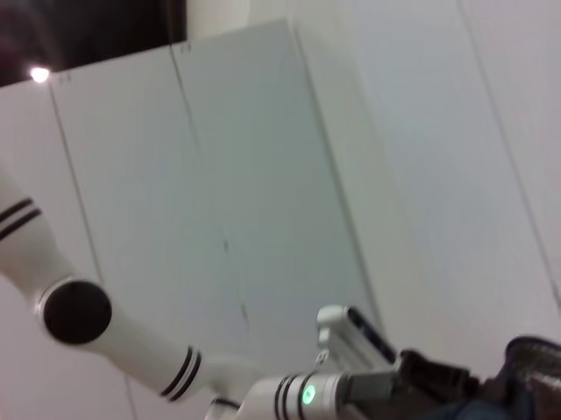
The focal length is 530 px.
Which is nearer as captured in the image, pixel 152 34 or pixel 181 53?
pixel 181 53

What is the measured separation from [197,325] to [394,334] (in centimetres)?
58.0

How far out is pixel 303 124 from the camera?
1.634 metres

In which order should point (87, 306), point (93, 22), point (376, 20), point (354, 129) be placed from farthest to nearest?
point (93, 22), point (354, 129), point (376, 20), point (87, 306)

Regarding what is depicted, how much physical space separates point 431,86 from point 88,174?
103.6 cm

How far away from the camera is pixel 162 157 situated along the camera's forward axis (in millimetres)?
1587

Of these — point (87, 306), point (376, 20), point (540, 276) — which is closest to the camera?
point (87, 306)

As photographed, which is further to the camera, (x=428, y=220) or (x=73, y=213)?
(x=73, y=213)

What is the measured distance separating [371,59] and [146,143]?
742 millimetres

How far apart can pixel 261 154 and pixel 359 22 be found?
1.852ft

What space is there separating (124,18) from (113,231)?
306.3 centimetres

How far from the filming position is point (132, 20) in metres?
4.122

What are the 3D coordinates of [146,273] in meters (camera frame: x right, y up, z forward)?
(-0.411, -0.182, 1.569)

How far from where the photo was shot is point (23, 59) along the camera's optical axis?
3.965m

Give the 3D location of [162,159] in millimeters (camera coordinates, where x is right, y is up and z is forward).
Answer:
(-370, 156, 1587)

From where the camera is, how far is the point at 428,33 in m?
0.919

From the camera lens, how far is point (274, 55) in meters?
1.642

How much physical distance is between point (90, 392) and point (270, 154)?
0.860m

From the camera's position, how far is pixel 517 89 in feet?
2.442

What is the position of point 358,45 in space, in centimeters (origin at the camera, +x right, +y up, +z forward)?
(16.4, 37.6, 120.8)

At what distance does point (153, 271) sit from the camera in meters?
1.572

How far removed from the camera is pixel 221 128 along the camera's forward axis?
1613mm
